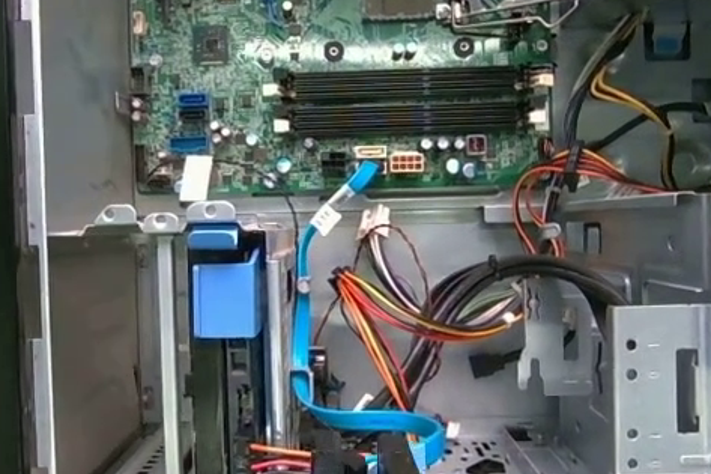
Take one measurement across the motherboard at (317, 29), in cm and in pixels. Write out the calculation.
Physical span ~ 24.5 cm
Endpoints: (131, 29), (550, 29)
Span in the image = 550 - 131 = 419 px
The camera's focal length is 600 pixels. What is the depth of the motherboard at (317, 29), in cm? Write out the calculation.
Depth = focal length * physical span / span in the image = 600 * 24.5 / 419 = 35.1 cm
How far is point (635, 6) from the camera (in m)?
0.322
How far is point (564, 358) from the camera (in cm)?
30.4
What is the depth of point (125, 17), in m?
0.353
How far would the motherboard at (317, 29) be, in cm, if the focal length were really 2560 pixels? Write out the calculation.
Depth = focal length * physical span / span in the image = 2560 * 24.5 / 419 = 149.7 cm
